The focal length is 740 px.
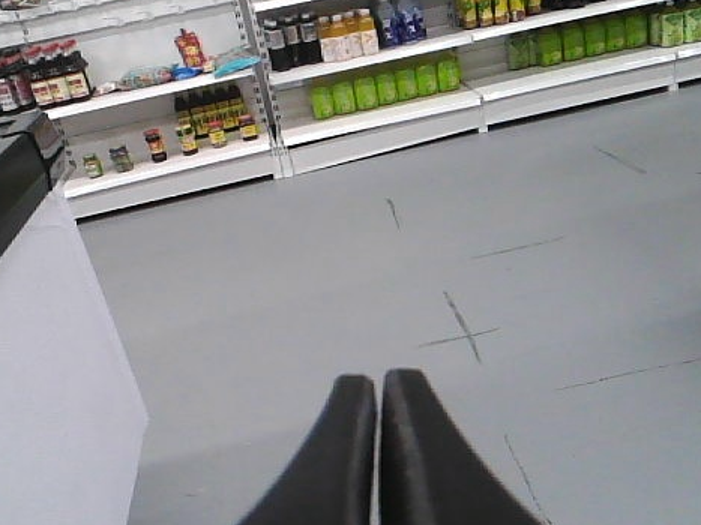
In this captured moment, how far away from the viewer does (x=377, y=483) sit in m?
0.128

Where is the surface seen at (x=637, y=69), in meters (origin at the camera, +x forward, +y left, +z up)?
(3.321, -1.306, 0.880)

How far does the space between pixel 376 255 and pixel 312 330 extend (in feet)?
1.481

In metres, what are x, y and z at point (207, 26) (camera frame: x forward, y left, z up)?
(3.399, 0.654, 1.086)

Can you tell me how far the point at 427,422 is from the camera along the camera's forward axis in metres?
0.101

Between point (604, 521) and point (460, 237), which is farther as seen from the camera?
point (460, 237)

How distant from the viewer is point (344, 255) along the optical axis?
2.455 metres

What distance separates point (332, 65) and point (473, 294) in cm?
154.9

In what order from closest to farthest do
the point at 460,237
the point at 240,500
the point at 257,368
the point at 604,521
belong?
the point at 604,521 → the point at 240,500 → the point at 257,368 → the point at 460,237

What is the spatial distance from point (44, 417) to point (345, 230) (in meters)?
1.860

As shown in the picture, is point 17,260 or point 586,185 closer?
point 17,260

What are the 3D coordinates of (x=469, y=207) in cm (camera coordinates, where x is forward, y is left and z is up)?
(260.7, -42.0, 19.4)

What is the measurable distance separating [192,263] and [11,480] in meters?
1.936

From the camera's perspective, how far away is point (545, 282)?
2038 millimetres

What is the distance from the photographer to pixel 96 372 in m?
1.031

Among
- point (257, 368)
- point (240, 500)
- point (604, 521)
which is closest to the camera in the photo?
point (604, 521)

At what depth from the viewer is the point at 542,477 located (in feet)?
4.607

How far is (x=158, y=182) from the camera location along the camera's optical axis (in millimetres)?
3224

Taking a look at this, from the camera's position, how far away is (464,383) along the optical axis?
5.603ft

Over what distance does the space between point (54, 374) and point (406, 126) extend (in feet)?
8.476

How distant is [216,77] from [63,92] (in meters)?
0.633

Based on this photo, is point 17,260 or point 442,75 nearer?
point 17,260

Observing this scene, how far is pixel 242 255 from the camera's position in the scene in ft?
8.585
